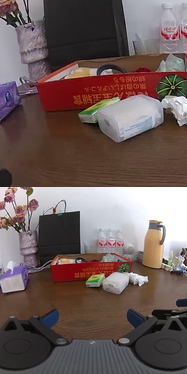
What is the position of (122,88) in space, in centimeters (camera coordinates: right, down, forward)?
(5.3, -0.9, 39.9)

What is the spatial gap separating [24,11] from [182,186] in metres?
0.814

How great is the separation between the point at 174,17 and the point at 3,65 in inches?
30.78

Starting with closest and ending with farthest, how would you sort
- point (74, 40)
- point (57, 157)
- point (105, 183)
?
1. point (105, 183)
2. point (57, 157)
3. point (74, 40)

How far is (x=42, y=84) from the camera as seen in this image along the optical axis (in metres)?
0.456

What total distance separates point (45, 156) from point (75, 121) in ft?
0.375

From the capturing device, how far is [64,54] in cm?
70.7

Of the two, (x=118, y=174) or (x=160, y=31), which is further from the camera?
(x=160, y=31)

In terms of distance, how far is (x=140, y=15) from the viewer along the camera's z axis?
26.63 inches

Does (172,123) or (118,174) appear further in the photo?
(172,123)

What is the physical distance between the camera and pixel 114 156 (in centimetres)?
26.6

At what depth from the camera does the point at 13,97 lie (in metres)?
0.569

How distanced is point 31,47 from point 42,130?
44.1cm

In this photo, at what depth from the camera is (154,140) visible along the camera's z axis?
0.282 m

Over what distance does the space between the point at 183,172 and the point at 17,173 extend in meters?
0.223

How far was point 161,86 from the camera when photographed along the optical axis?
371 millimetres

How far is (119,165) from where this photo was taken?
24.6 cm

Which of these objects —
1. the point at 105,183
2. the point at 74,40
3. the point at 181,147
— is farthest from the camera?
the point at 74,40

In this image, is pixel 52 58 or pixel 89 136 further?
pixel 52 58

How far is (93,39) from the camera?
2.130 feet

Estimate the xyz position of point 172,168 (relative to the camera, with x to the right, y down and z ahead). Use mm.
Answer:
(90, 84, 219)

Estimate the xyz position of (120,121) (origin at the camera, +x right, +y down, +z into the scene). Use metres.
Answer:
(0.036, 0.038, 0.287)

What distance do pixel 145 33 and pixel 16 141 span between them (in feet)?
1.754
